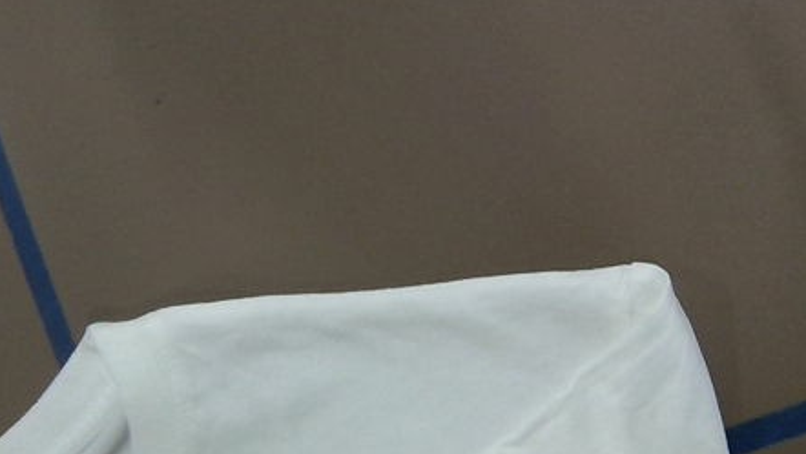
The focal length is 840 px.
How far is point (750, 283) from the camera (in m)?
0.275
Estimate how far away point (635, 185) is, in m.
0.283
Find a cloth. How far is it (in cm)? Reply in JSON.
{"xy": [422, 429], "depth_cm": 29.3}
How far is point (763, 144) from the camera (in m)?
0.275
